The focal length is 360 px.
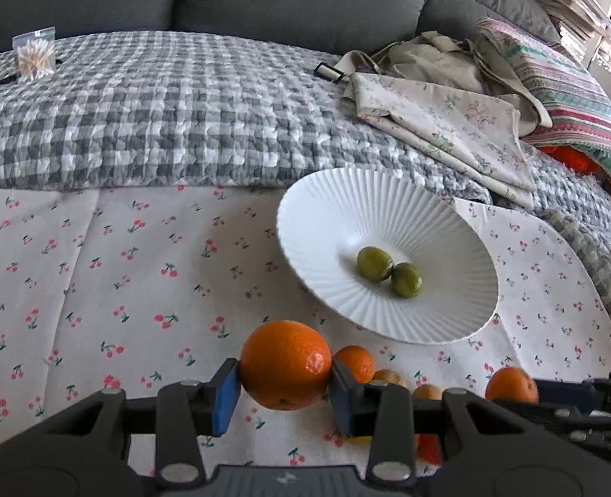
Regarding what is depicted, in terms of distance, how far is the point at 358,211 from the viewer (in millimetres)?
362

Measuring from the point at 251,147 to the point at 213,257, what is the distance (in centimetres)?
13.5

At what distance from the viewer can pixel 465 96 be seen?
0.547 metres

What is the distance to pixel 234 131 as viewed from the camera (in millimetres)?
367

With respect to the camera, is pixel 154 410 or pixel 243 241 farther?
pixel 243 241

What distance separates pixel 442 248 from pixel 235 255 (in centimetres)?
20.6

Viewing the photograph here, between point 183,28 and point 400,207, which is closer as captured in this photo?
point 400,207

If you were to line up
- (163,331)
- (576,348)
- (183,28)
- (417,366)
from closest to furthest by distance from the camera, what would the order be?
(163,331) < (417,366) < (576,348) < (183,28)

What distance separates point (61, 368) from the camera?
0.652ft

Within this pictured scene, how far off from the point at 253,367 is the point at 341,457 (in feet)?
0.418

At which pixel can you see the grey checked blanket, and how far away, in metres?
(145, 112), 0.344 metres

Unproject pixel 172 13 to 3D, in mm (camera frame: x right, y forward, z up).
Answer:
(-297, 668, 559)

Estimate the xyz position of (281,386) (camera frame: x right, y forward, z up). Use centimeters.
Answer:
(-0.8, 12.3, -4.9)

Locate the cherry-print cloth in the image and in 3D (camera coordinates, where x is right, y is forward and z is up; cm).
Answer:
(49, 296), at (-20.6, 23.4, -3.4)

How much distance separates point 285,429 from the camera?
0.691 feet

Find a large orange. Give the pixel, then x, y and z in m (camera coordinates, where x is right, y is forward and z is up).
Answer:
(285, 364), at (-0.007, 0.124, -0.041)

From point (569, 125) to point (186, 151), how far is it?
2.196ft

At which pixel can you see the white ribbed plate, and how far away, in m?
[387,209], 0.373 m

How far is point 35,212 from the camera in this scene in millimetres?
288

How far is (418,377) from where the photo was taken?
260 mm

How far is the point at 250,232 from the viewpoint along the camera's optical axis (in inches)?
12.97
